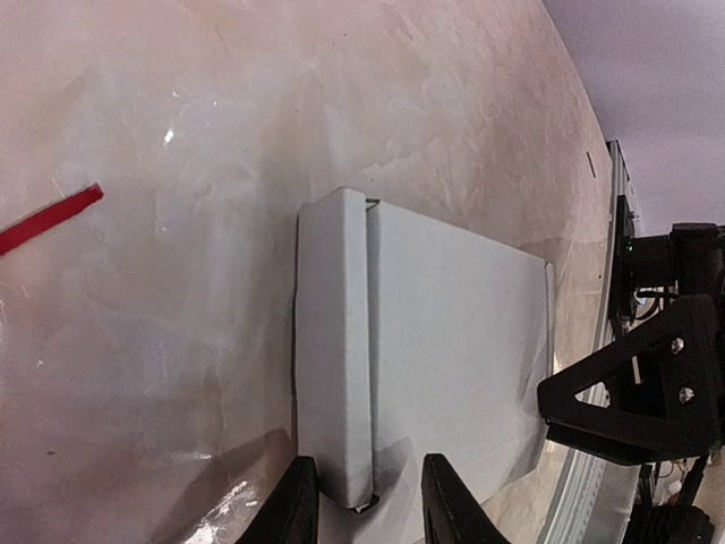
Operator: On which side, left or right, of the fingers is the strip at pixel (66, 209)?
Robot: left
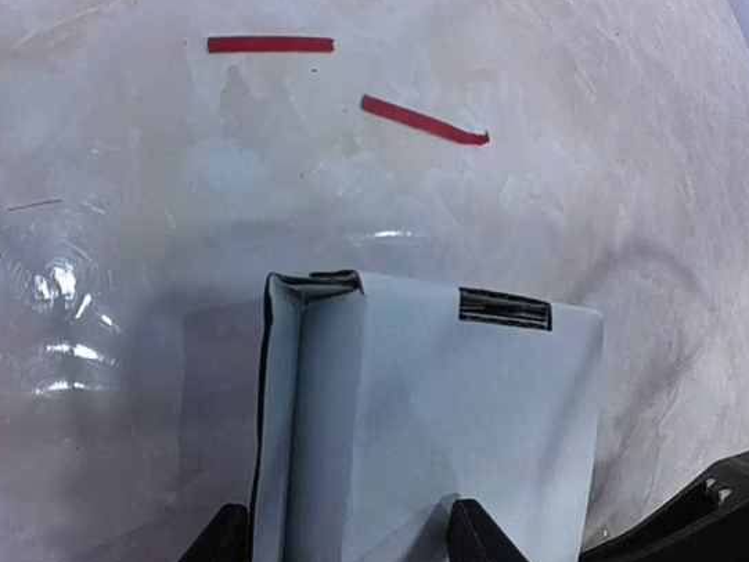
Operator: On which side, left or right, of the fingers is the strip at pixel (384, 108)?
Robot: right
